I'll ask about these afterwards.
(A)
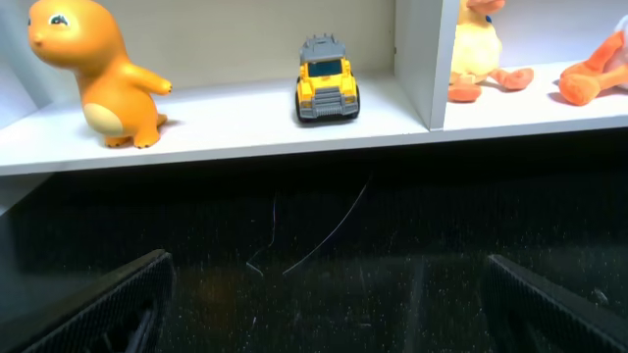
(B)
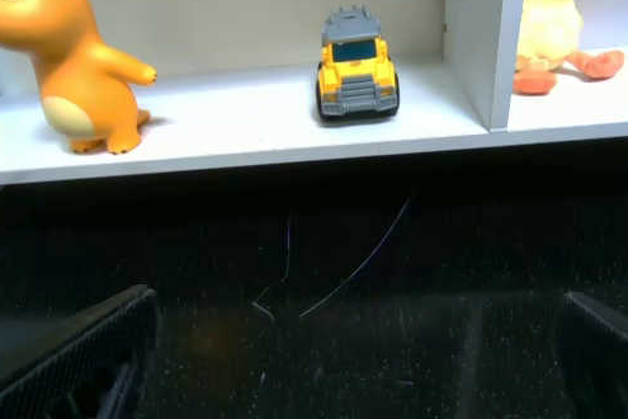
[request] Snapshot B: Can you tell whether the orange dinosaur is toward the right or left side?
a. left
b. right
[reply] a.
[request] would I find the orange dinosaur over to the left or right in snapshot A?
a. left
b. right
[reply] a.
